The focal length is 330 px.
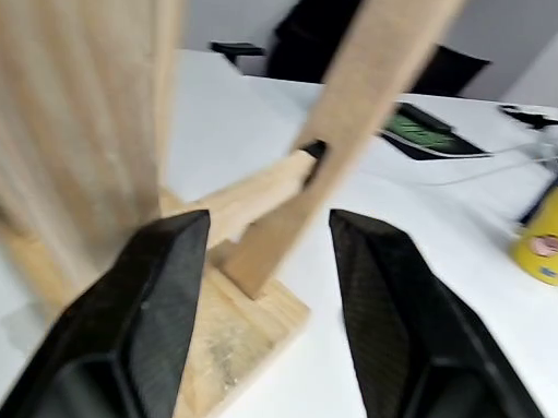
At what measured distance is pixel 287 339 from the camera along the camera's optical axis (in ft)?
0.82

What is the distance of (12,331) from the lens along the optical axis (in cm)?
19.6

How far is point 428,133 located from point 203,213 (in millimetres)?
788

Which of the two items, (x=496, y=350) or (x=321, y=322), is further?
(x=321, y=322)

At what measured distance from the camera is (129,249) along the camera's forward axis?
0.230 feet

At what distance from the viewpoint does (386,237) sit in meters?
0.07

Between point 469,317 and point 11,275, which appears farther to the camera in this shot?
point 11,275

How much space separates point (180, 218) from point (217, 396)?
0.533ft

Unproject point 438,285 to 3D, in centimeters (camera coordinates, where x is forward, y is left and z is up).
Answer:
(6.5, -3.0, -1.5)

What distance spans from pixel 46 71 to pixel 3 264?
0.768 feet

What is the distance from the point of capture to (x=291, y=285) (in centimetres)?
29.5

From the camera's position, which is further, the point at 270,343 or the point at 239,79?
the point at 239,79

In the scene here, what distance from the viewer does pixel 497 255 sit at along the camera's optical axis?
0.44 m

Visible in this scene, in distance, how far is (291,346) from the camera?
0.816 feet

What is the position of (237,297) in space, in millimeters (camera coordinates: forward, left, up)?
(261, 33, -70)

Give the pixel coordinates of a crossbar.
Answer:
(254,187)

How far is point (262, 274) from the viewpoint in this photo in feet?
0.81

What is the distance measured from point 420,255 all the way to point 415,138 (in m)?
0.71
